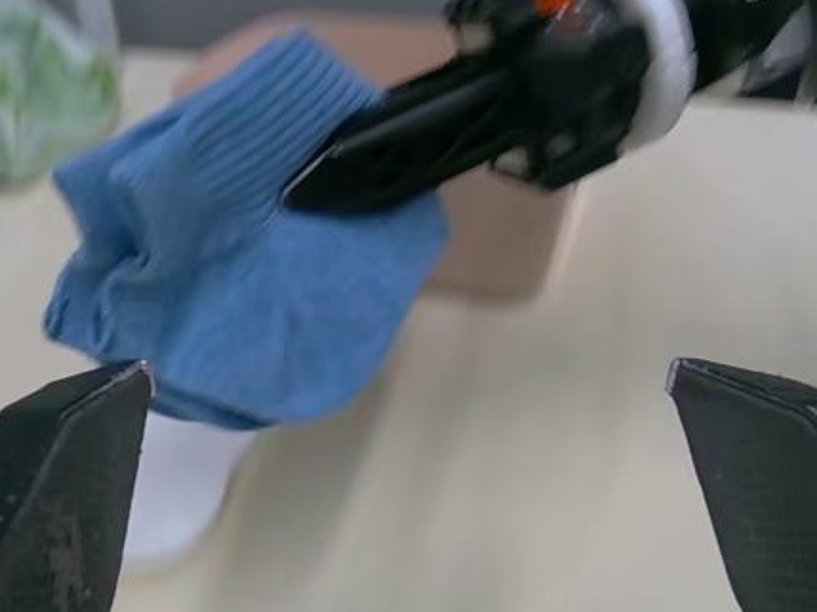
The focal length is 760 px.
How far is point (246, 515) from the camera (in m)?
0.307
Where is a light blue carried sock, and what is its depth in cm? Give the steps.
Location: (261, 309)
Edge pixels: (158, 117), (331, 411)
Apparent size = √((331 − 158)² + (411 − 117)²) = 341 px
Physical size ≈ 9.1 cm
Distance from the camera = focal length × physical size / apparent size = 760 × 9.1 / 341 = 20.3 cm
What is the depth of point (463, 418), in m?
0.345
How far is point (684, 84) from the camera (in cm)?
22.2
